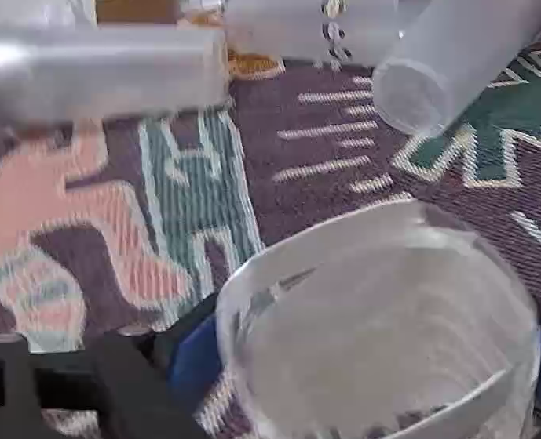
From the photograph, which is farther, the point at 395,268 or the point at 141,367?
the point at 395,268

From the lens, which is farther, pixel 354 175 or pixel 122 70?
pixel 122 70

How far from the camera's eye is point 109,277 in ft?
0.918

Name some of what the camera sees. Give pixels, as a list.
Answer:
- clear plastic cup [381,337]

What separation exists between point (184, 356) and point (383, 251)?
0.054 m

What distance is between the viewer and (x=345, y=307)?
0.137 meters

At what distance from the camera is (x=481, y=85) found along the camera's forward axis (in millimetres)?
329

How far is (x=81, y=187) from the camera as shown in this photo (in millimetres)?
341

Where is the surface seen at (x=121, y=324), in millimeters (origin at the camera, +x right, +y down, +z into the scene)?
(-68, 47, 255)

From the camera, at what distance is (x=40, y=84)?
37.8 centimetres

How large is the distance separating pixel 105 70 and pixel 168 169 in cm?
9.5

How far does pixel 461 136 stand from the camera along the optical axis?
32.0 centimetres

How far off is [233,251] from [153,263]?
0.133 ft

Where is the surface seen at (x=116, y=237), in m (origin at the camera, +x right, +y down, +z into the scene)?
(-0.082, 0.010, 0.302)

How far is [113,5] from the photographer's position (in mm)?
1572

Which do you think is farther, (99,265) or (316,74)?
(316,74)

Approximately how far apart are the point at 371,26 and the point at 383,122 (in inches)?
2.61

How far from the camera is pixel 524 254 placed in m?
0.246
